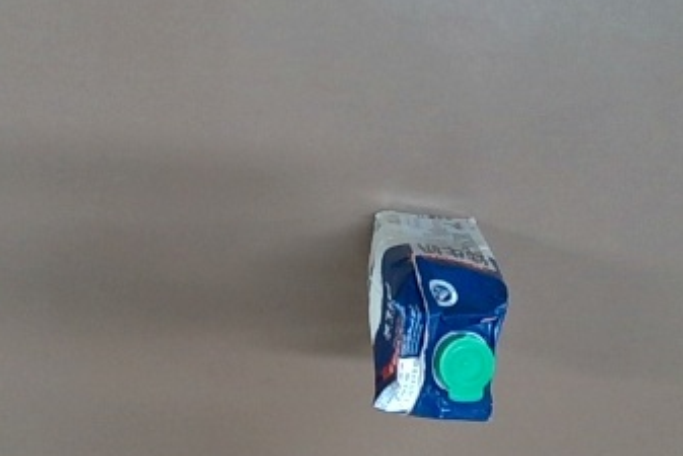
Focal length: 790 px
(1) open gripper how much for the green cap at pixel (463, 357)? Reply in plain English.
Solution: The green cap at pixel (463, 357) measures 0.032 m across.
